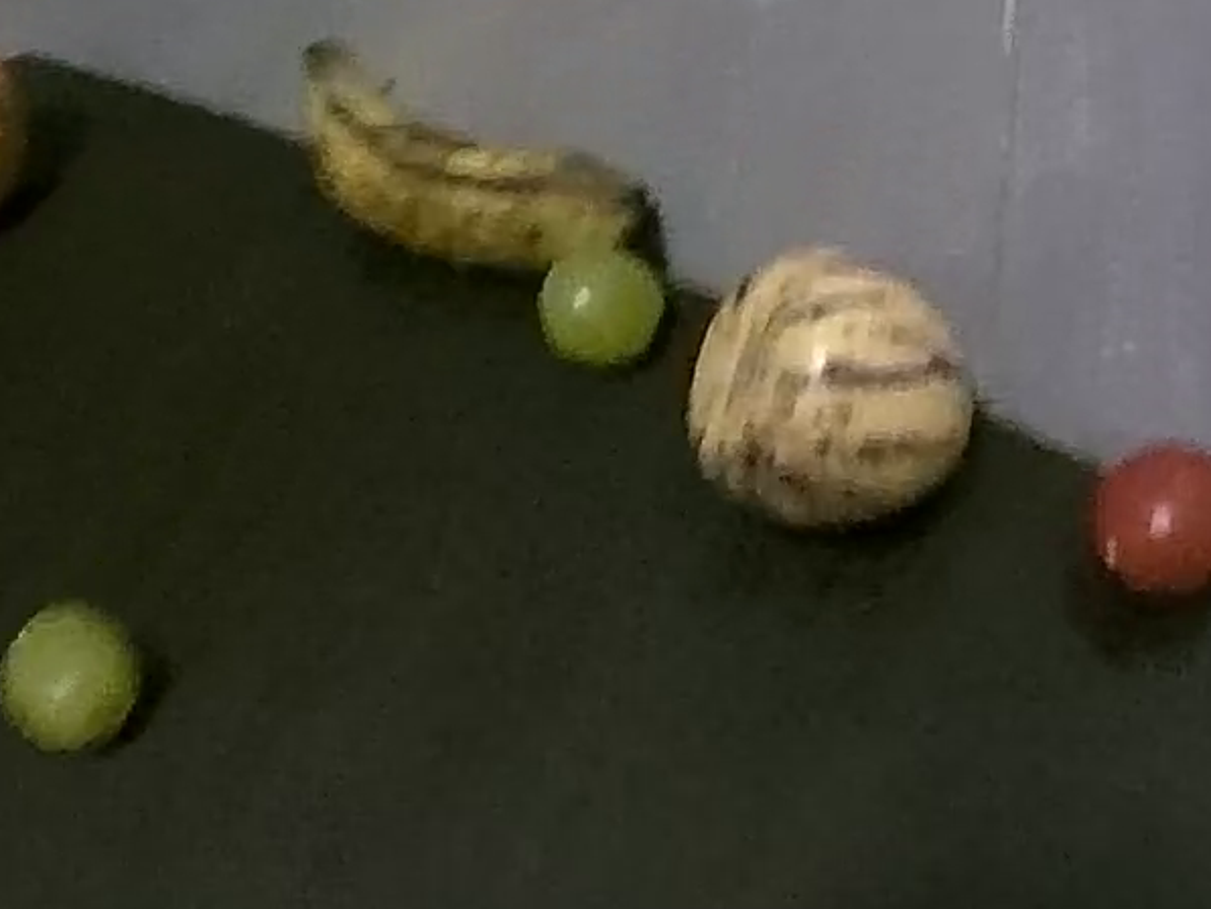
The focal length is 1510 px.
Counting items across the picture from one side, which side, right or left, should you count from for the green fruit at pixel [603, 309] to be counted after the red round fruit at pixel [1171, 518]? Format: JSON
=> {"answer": "right"}
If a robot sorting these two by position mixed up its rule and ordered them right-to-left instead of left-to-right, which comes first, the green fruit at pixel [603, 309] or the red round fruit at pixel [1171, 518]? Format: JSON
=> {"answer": "the red round fruit"}
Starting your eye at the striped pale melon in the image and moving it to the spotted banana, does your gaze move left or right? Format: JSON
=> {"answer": "left"}
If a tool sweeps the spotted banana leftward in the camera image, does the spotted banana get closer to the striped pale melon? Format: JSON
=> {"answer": "no"}
